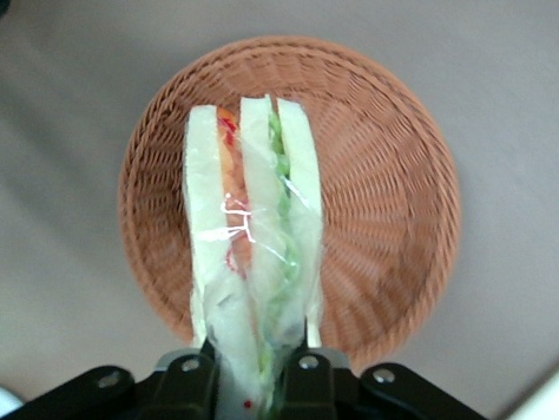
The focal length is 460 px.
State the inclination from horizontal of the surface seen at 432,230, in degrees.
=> Approx. 59 degrees.
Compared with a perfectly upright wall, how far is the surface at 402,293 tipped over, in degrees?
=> Approx. 36 degrees.
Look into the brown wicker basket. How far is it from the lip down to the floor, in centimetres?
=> Approx. 4.0 cm.
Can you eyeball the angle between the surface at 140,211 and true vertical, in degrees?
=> Approx. 24 degrees.
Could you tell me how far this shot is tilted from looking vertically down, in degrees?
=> Approx. 17 degrees.
